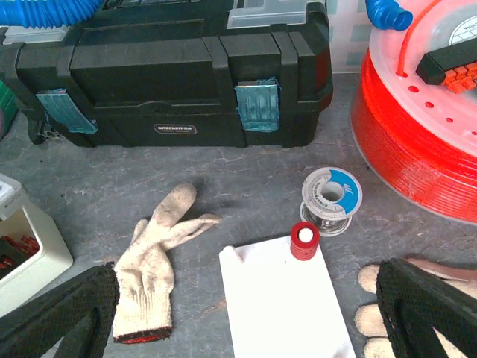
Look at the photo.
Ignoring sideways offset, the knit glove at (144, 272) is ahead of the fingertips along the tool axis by 18.1 centimetres.
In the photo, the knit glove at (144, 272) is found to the left of the gripper.
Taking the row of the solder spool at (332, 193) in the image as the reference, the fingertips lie below it.
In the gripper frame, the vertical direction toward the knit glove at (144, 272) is down.
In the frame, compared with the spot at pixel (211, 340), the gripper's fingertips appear higher.
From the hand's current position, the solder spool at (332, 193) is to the right.
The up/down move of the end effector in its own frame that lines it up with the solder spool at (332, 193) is 8.7 centimetres down.
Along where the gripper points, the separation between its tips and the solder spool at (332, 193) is 20.9 centimetres.
